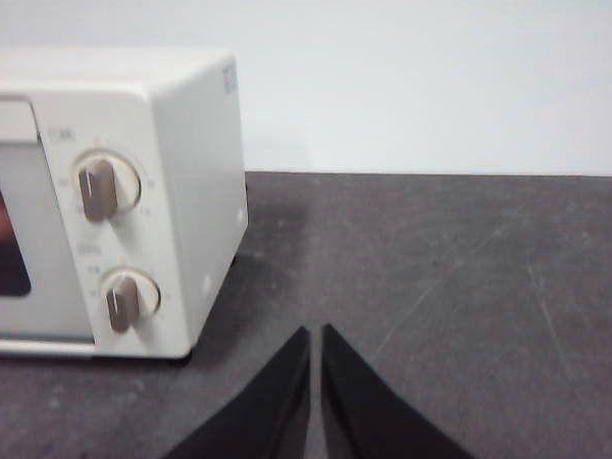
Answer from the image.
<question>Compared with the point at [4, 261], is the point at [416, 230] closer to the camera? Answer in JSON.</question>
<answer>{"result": false}</answer>
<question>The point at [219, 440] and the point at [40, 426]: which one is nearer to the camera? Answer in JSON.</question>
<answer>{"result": "point at [219, 440]"}</answer>
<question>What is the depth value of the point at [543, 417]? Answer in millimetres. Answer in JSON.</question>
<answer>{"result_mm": 297}</answer>
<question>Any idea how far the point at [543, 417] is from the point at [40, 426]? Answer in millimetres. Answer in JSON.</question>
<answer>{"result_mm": 320}</answer>
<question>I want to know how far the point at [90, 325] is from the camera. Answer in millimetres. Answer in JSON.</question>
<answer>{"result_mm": 306}</answer>
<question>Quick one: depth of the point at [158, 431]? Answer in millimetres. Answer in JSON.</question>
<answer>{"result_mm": 289}</answer>
